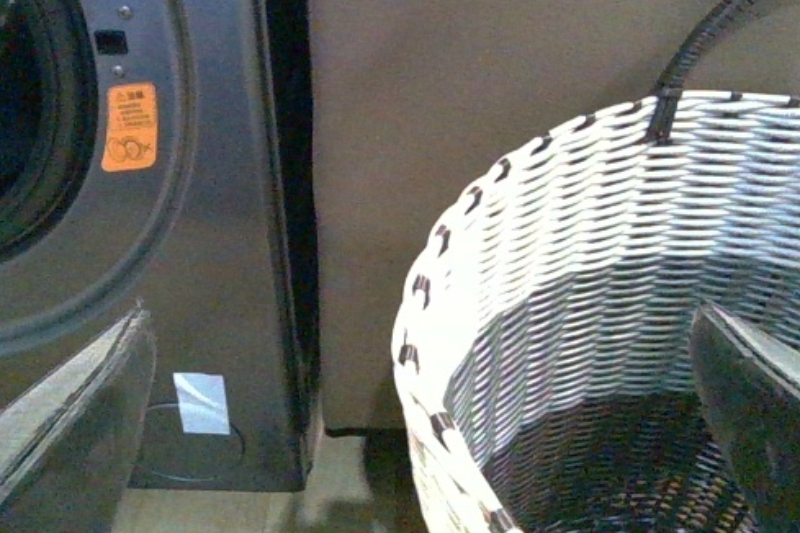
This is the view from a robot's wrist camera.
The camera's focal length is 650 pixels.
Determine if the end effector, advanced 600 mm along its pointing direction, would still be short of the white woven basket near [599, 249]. no
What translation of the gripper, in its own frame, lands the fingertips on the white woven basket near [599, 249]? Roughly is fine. Go 151 mm right, 185 mm down and 268 mm forward.
